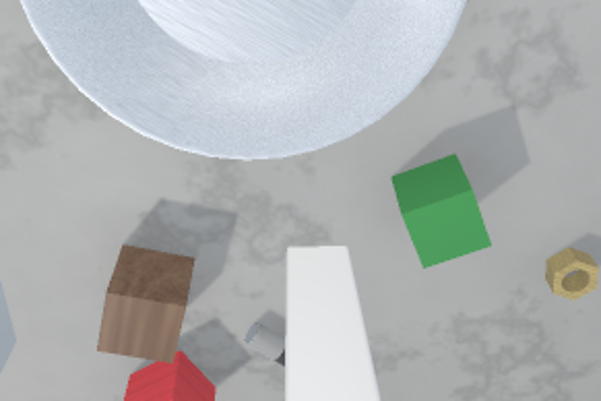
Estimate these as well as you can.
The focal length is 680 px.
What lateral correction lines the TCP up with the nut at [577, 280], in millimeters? In the left-right direction, the nut at [577, 280] is displaced from the claw by 191 mm right.
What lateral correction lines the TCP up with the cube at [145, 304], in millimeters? In the left-right direction, the cube at [145, 304] is displaced from the claw by 55 mm left.
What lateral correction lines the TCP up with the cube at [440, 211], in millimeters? In the left-right direction, the cube at [440, 211] is displaced from the claw by 97 mm right.
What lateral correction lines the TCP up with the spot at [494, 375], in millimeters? In the left-right direction, the spot at [494, 375] is displaced from the claw by 153 mm right.
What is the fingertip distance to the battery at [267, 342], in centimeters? Straight-line range from the fingertips to the battery at [267, 342]: 31.4 cm.
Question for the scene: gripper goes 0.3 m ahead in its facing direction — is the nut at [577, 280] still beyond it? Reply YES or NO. NO
